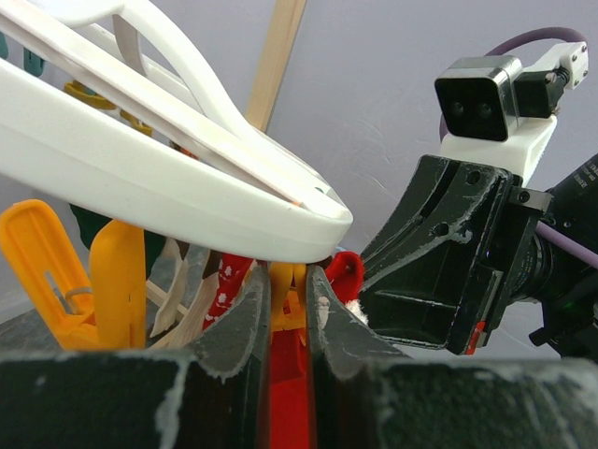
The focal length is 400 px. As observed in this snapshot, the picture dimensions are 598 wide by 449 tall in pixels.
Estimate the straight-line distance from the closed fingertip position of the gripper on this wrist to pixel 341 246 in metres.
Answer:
0.66

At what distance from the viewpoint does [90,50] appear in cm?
17.3

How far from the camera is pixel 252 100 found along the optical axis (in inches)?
16.87

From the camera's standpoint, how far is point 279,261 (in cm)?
12.4

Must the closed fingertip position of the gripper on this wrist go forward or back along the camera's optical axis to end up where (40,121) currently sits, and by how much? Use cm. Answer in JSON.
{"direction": "back", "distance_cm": 6.6}

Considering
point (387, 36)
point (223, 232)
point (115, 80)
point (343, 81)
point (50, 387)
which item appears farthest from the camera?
point (343, 81)

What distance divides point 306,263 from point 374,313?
3.30 inches

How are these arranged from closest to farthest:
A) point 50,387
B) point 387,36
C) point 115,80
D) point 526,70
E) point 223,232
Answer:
point 50,387, point 223,232, point 115,80, point 526,70, point 387,36

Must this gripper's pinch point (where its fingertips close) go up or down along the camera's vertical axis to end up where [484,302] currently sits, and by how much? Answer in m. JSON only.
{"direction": "down", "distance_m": 0.022}

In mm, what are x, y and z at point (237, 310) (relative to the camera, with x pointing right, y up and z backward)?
(-15, -22, -102)

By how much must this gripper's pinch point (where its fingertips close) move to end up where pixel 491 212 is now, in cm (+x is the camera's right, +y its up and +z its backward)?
(10.2, 2.5, -5.8)

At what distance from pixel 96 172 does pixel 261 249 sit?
47 millimetres

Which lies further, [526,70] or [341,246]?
[341,246]

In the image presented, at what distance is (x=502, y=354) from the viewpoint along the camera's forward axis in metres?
0.69

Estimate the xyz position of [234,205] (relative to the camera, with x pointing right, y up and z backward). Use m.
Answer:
(-0.017, 0.005, -0.105)

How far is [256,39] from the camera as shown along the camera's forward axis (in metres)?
0.71

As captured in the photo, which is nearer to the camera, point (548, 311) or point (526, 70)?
point (526, 70)

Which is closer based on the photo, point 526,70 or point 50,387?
point 50,387

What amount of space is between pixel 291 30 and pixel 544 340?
0.33m

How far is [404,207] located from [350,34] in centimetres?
53.5

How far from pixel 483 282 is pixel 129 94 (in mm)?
192

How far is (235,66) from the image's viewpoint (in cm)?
70.9

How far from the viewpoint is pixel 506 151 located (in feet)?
0.74

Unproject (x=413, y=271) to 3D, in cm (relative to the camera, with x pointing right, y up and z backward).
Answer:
(5.9, -2.4, -20.9)

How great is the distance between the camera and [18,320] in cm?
55.9

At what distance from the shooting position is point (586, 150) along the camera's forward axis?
0.54 metres

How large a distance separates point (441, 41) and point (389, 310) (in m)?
0.53
